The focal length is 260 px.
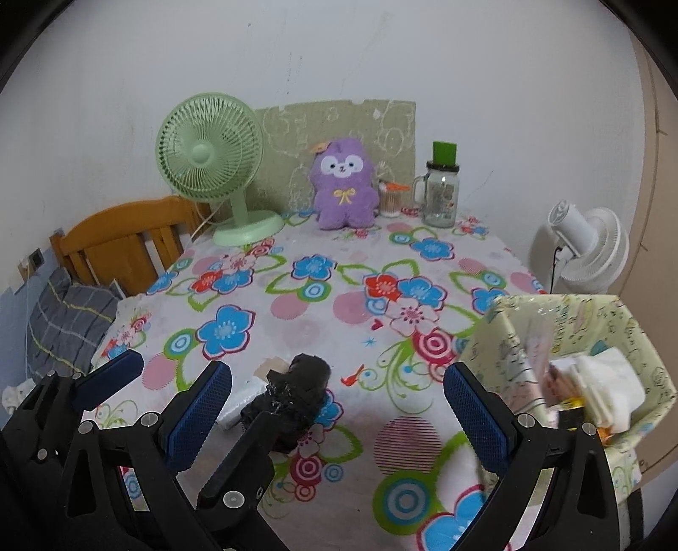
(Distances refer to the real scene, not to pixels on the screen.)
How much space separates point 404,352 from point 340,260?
0.710 feet

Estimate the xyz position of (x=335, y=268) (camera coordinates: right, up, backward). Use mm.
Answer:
(-3, 36, -421)

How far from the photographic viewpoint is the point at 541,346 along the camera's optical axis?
17.7 centimetres

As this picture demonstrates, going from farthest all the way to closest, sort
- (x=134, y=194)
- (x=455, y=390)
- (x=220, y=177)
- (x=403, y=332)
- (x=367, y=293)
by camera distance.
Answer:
(x=134, y=194), (x=220, y=177), (x=367, y=293), (x=403, y=332), (x=455, y=390)

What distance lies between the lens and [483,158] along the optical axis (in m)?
0.551

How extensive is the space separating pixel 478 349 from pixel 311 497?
0.185m

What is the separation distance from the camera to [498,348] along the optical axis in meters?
0.163

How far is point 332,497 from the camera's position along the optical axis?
0.512 ft

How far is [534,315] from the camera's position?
179 mm

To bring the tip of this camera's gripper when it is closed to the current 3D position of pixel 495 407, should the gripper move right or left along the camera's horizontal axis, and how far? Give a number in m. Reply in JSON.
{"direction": "right", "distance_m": 0.054}

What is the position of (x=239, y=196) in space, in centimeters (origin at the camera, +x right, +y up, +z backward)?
(-21.5, 20.8, -52.1)

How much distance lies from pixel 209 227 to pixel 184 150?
301 mm

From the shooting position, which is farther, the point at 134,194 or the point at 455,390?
the point at 134,194

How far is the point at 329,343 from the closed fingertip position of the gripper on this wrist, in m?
0.166

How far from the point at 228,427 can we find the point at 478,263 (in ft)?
1.434

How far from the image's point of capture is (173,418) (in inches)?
2.63

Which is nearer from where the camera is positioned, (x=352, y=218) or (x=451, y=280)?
(x=451, y=280)

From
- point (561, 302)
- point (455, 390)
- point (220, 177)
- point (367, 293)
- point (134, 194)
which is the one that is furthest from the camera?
point (134, 194)

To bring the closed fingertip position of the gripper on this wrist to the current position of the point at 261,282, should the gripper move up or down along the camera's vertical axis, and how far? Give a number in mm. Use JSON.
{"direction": "up", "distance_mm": 49}

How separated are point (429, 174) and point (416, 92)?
232 mm

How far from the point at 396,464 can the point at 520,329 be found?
6.11 inches

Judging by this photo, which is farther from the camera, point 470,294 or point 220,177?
point 220,177

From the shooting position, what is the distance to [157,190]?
610 mm

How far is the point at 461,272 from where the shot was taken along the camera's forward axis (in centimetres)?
38.9

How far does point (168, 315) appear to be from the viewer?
34.5cm

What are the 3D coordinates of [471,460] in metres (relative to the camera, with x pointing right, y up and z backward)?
(0.114, -0.144, -0.165)

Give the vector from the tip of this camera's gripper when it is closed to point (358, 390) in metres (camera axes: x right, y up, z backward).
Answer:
(0.020, -0.061, -0.110)
